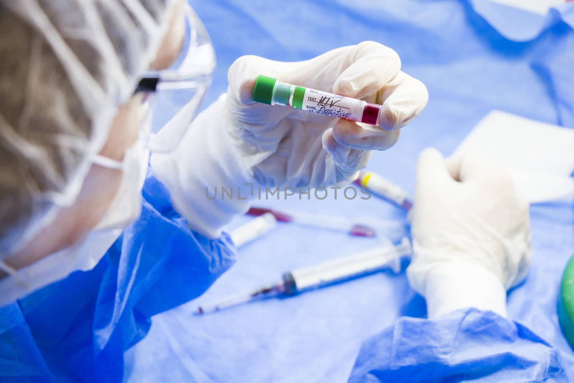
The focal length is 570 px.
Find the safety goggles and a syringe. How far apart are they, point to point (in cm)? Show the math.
Safety goggles: pixel (179, 88), depth ~ 29.1 cm
Syringe: pixel (323, 275), depth ~ 44.8 cm
Offset across the image ~ 14.5 cm
Depth offset = 44.8 - 29.1 = 15.7 cm
Total distance = sqrt(offset across the image**2 + depth offset**2) = sqrt(14.5**2 + 15.7**2) = 21.4 cm
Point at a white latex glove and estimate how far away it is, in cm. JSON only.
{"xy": [287, 133], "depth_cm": 39.6}
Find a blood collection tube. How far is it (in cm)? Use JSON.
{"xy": [315, 101], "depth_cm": 31.6}
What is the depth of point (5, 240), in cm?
22.9
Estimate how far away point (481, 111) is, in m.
0.594
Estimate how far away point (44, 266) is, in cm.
26.6
